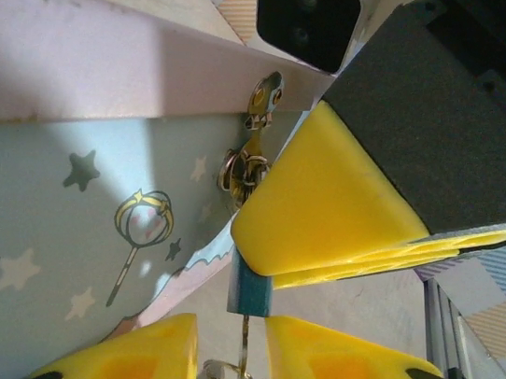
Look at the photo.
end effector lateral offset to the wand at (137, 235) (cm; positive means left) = 2.0
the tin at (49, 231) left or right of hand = left
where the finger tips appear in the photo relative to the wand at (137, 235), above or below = below
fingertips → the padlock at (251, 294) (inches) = 0.5
